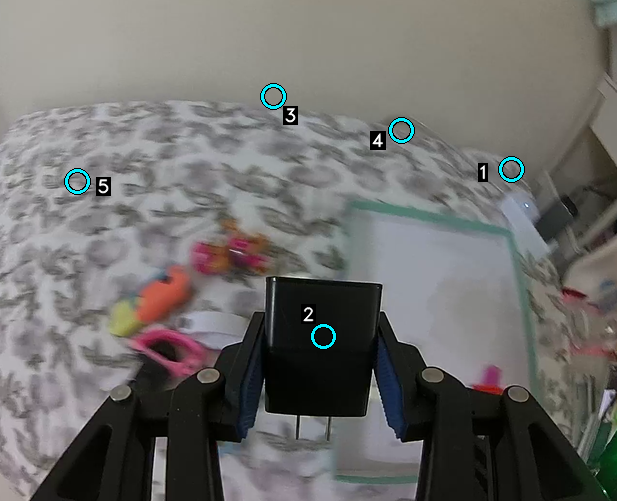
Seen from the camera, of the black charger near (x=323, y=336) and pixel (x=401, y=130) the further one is pixel (x=401, y=130).
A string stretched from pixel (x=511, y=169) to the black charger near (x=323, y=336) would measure 56.3 centimeters.
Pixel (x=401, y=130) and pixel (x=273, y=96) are 23.9 centimeters apart.
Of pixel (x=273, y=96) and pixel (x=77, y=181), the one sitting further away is pixel (x=273, y=96).
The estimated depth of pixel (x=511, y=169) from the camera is 46.3 centimeters.
